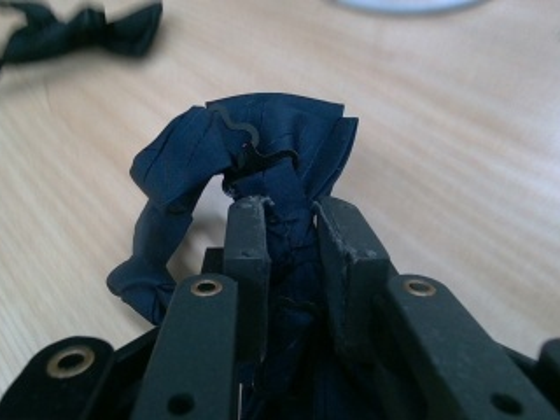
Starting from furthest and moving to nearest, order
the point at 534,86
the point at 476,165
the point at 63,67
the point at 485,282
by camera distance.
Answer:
the point at 63,67 > the point at 534,86 > the point at 476,165 > the point at 485,282

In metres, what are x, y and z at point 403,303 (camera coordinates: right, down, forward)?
(0.021, 0.016, 0.067)

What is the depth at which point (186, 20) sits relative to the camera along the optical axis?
23.2 centimetres

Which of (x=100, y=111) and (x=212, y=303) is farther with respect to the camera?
(x=100, y=111)

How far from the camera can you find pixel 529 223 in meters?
0.144

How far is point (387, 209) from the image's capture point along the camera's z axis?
0.152 metres

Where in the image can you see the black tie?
[37, 41]

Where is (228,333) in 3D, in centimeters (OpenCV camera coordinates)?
(-0.8, 1.9, 5.8)

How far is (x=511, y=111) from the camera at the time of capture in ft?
0.568

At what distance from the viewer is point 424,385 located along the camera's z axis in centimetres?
5.4

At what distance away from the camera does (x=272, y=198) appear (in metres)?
0.094

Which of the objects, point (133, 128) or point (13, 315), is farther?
point (133, 128)

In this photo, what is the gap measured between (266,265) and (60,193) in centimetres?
13.6

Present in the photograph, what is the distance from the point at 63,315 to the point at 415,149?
0.156 metres

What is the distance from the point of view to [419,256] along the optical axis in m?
0.140

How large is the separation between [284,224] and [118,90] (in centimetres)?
15.6

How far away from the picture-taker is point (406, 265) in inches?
5.47

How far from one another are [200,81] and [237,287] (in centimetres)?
15.9
